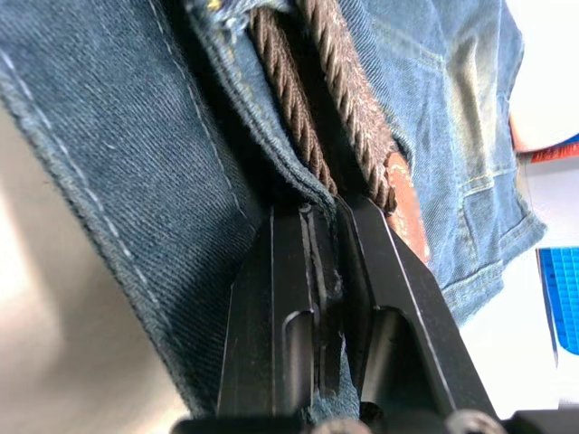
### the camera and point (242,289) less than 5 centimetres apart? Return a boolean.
false

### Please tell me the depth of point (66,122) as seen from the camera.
It's 6.8 centimetres away.

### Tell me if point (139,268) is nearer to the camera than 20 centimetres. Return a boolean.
true

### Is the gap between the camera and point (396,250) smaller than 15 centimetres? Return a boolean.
true

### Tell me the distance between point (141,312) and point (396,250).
About 5.4 centimetres apart.

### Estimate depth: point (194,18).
Somewhere near 7.9 centimetres.

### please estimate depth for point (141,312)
Maybe 7.4 centimetres.

